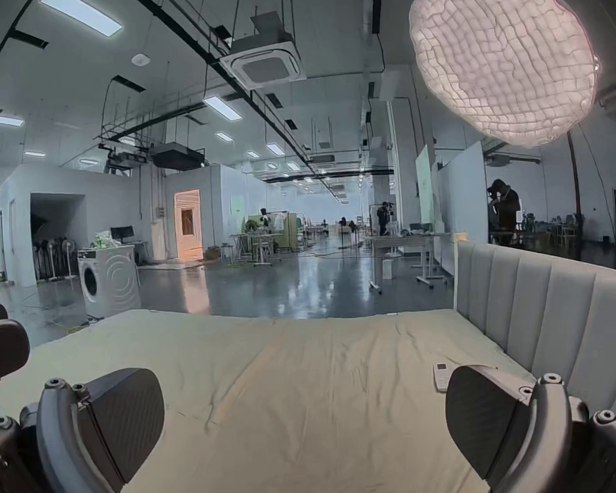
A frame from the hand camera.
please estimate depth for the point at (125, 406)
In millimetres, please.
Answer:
60
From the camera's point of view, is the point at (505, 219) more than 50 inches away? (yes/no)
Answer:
yes
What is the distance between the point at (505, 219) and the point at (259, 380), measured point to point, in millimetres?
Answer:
4263
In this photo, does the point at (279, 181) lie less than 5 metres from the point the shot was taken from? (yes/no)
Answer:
no
